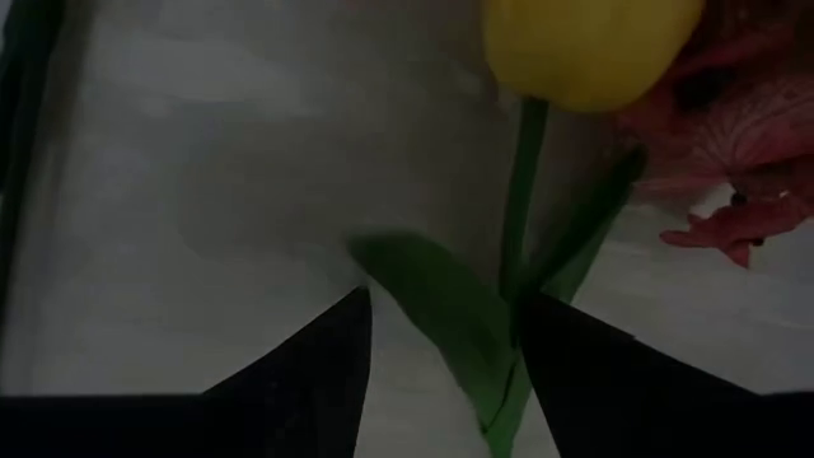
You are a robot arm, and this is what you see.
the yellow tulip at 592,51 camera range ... 7 centimetres
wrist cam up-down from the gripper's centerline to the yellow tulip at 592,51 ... Up 6 centimetres
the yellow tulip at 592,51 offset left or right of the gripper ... Right 2 centimetres
